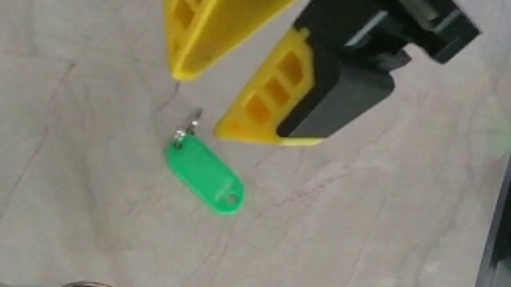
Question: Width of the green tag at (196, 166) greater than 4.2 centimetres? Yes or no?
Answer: no

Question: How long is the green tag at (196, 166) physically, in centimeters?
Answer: It comes to about 4.8 centimetres.

